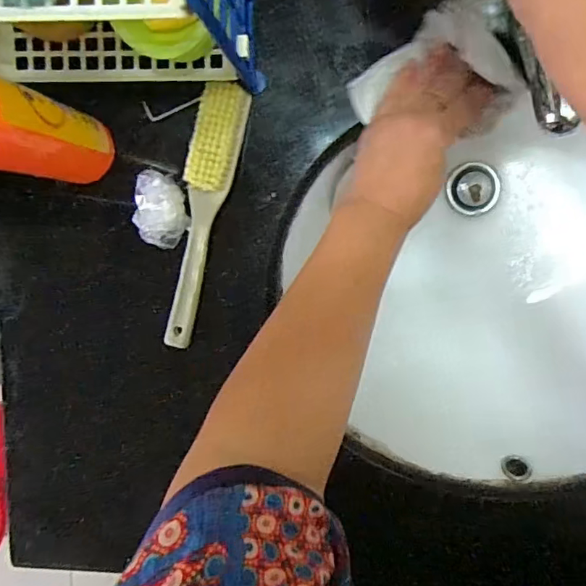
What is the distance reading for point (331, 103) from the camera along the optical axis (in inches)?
17.12

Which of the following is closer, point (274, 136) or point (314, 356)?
point (314, 356)

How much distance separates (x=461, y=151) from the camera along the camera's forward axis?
584 mm

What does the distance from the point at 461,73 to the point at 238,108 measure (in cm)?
18.0

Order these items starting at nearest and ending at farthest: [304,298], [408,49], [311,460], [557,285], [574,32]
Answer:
[574,32] → [311,460] → [304,298] → [408,49] → [557,285]

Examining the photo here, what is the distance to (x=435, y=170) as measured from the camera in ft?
1.27

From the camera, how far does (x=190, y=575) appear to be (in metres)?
0.21

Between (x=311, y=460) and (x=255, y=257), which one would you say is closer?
(x=311, y=460)

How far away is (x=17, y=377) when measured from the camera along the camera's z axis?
49.9 centimetres

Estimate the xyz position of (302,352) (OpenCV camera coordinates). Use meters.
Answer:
(0.007, 0.040, 0.346)

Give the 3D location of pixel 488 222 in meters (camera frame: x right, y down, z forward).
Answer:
(0.232, -0.084, 0.593)

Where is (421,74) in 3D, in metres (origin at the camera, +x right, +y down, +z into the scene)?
(0.102, -0.173, 0.399)

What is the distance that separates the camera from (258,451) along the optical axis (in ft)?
1.00

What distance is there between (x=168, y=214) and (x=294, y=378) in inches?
7.04

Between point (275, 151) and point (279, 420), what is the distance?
9.24 inches

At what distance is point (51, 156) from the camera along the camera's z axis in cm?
38.6

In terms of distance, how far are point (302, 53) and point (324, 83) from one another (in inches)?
1.21

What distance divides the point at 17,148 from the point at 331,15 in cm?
26.6

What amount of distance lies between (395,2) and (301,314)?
10.69 inches

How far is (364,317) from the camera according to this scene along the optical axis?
0.37m

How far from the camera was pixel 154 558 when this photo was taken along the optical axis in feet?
0.73

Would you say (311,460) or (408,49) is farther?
(408,49)

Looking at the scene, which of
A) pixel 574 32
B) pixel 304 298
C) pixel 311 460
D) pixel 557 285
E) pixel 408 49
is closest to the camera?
pixel 574 32
